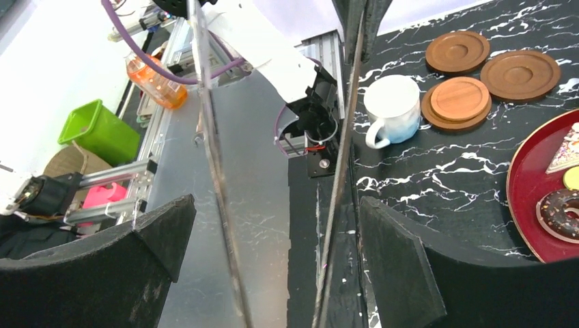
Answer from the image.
On which side of the chocolate doughnut near x=560, y=203 do the gripper's jaws appear in the photo, left or right?
=> Left.
Would the thin handle near x=377, y=126 be close enough for the gripper fingertips to reach if they can move at most 20cm in a straight line?
=> No.
To put the thin handle near x=377, y=126 at the chocolate doughnut near x=560, y=203, which way in the frame must it move? Answer with up or down.
=> Down.
If the gripper moves 6.9cm forward, will its fingertips undershoot the chocolate doughnut near x=560, y=203?
=> Yes.
